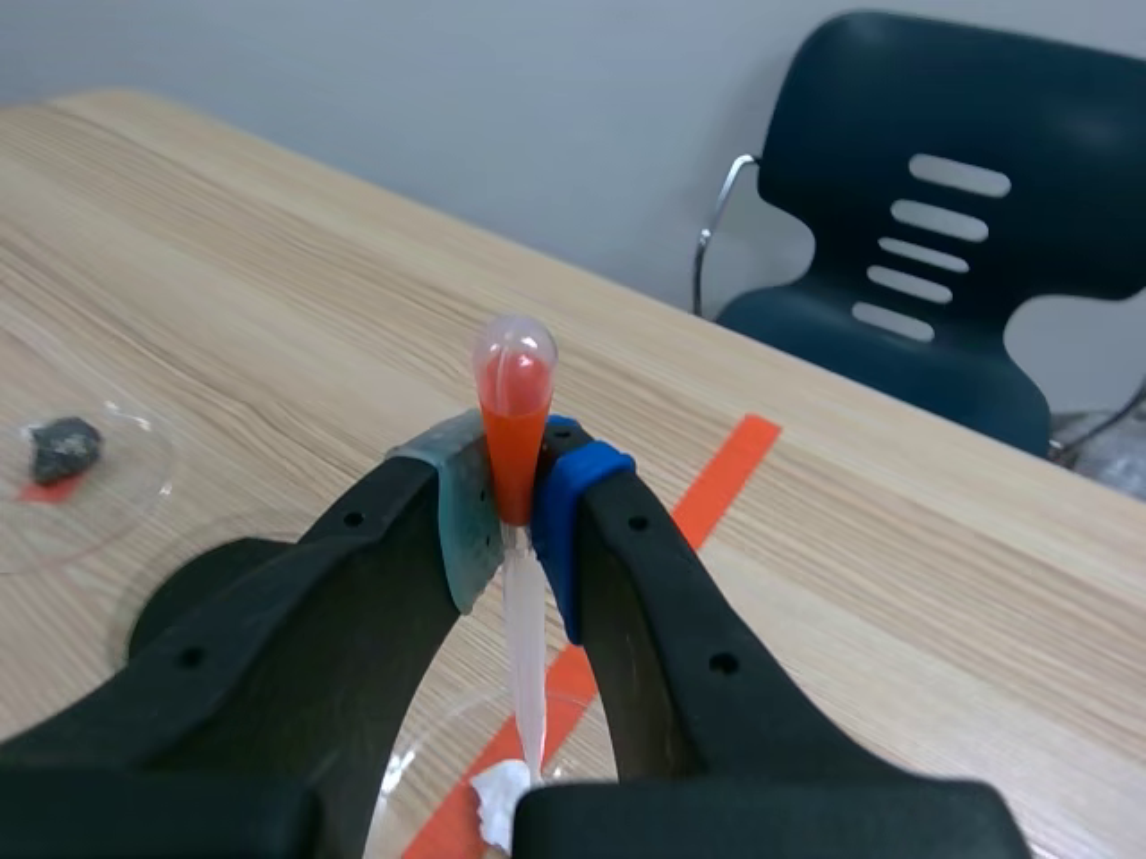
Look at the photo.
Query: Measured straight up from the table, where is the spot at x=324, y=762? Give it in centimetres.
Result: About 15.9 cm
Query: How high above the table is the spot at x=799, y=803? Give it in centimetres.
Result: About 19.0 cm
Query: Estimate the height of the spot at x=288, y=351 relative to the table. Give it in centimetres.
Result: About 0.0 cm
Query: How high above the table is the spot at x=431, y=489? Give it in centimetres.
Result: About 16.5 cm
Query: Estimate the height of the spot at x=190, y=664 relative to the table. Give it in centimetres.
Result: About 17.7 cm
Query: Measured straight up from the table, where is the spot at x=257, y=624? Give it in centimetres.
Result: About 17.7 cm
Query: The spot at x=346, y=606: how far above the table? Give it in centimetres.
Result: About 16.9 cm
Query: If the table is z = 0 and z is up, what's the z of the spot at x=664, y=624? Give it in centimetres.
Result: About 17.7 cm
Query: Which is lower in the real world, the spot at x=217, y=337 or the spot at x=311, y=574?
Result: The spot at x=217, y=337
